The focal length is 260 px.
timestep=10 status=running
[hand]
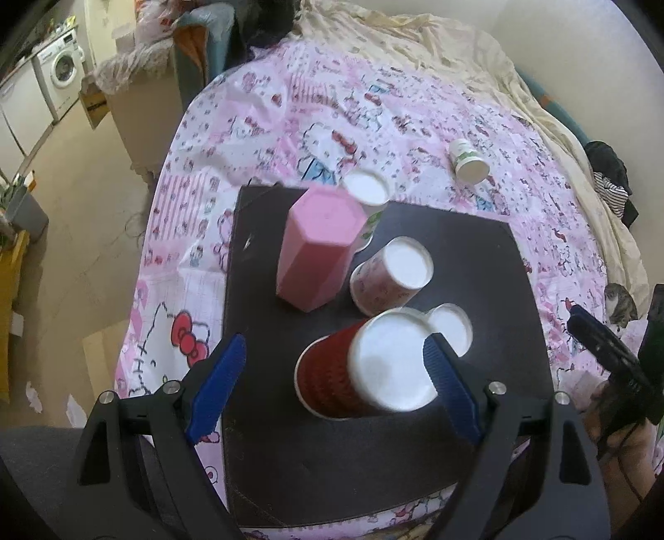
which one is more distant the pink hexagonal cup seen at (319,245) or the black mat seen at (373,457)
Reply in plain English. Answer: Of the pink hexagonal cup seen at (319,245) and the black mat seen at (373,457), the one farther from the camera is the black mat.
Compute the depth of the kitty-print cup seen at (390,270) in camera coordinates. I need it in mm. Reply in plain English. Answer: From where the picture was taken, the kitty-print cup seen at (390,270) is about 224 mm away.
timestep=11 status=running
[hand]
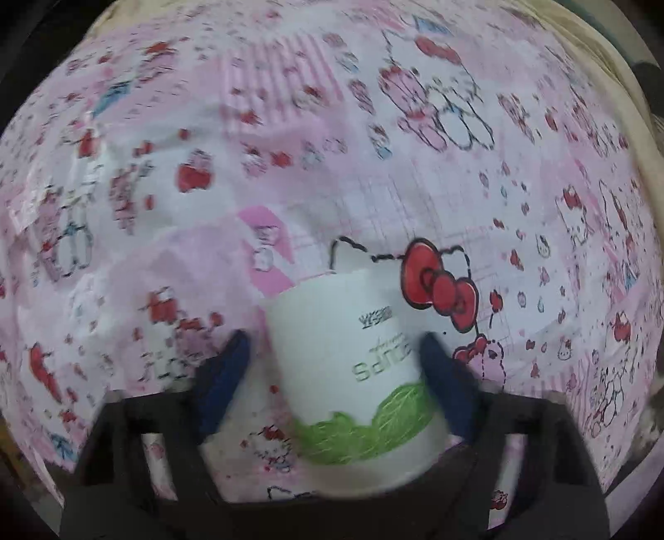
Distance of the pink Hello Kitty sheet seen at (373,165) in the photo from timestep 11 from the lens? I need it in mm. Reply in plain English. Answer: The pink Hello Kitty sheet seen at (373,165) in the photo from timestep 11 has a depth from the camera of 140 mm.
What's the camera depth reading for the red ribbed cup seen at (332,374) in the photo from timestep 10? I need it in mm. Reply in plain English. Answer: Relative to the camera, the red ribbed cup seen at (332,374) in the photo from timestep 10 sits at a depth of 147 mm.
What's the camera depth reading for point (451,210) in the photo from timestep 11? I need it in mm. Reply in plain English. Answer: Point (451,210) in the photo from timestep 11 appears at a camera distance of 139 mm.
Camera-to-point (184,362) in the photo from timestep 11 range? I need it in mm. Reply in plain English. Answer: Point (184,362) in the photo from timestep 11 lies at roughly 120 mm from the camera.
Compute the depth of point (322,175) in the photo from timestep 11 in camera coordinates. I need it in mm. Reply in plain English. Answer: Point (322,175) in the photo from timestep 11 is at a depth of 139 mm.
